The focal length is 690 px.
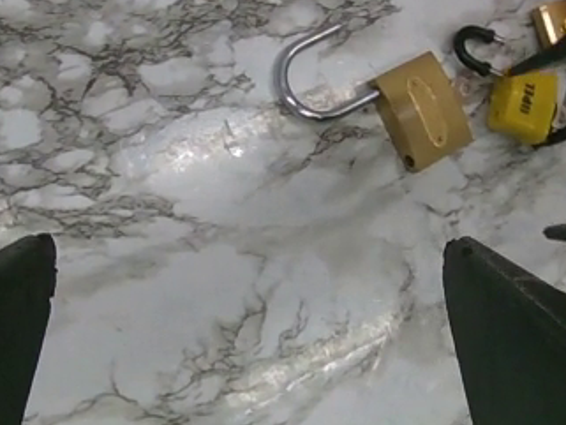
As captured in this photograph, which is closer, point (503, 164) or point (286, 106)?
point (286, 106)

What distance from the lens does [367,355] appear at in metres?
0.432

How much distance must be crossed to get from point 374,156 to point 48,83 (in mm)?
203

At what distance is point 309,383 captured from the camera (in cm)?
41.6

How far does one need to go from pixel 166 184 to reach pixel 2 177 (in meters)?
0.087

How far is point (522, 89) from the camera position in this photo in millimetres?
462

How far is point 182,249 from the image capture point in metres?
0.390

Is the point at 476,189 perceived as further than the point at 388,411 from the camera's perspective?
Yes

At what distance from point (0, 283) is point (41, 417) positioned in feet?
0.850

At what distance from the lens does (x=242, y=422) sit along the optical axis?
15.66 inches

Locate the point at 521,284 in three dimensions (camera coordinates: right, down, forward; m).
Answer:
(0.039, 0.012, 0.115)

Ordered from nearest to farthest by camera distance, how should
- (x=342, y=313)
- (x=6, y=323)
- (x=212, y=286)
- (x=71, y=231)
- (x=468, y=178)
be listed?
(x=6, y=323) → (x=71, y=231) → (x=212, y=286) → (x=342, y=313) → (x=468, y=178)

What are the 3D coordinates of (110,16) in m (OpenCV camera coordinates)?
(-0.097, -0.110, 0.381)

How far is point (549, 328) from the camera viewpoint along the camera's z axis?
9.6 centimetres

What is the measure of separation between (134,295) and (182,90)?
11.9cm

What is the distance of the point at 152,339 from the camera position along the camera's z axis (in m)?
0.380

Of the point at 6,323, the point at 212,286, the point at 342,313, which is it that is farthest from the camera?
the point at 342,313

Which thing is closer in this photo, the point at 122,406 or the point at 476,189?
the point at 122,406

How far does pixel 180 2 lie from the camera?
15.68 inches

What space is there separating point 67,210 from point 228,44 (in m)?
0.135

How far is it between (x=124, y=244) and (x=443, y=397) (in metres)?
0.228

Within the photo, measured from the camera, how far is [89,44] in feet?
1.233

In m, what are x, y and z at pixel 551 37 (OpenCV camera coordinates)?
(0.194, -0.127, 0.494)
